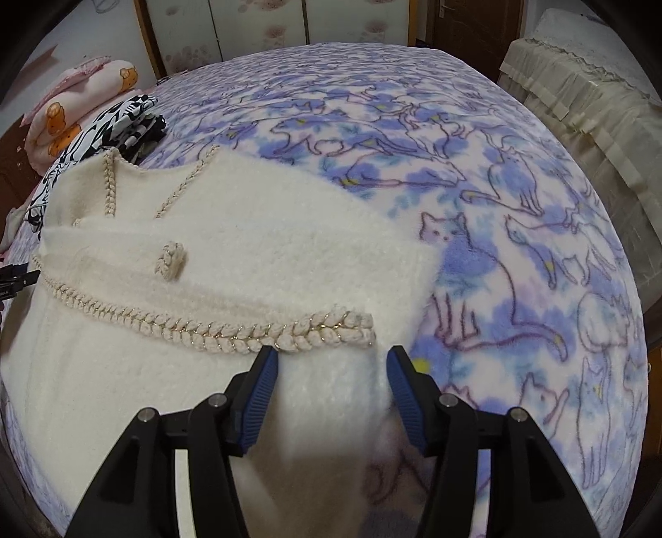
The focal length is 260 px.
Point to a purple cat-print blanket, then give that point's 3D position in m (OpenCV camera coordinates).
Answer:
[517, 207], at (0.172, -0.071, 0.180)

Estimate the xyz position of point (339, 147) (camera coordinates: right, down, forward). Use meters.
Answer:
(0.008, -0.142, 0.236)

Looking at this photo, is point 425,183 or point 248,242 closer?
point 248,242

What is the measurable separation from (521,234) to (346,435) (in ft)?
0.652

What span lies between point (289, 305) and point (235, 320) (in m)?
0.032

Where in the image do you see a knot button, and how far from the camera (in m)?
[171,257], 0.162 m

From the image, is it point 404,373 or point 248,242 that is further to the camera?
point 248,242

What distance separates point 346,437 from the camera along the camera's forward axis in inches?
4.12

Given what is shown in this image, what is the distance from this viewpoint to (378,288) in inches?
5.56

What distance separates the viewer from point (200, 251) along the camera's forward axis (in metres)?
0.170

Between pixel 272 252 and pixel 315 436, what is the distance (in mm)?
112

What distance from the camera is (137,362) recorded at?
0.125m

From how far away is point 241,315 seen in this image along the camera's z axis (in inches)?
5.35

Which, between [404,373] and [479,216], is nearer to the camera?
[404,373]

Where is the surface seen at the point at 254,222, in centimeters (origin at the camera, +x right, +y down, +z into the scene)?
(-5.7, -4.6, 17.7)

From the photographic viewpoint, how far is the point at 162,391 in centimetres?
11.7

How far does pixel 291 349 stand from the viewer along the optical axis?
0.120m

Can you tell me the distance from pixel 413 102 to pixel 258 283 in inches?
14.01

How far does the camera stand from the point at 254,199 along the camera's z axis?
192 millimetres
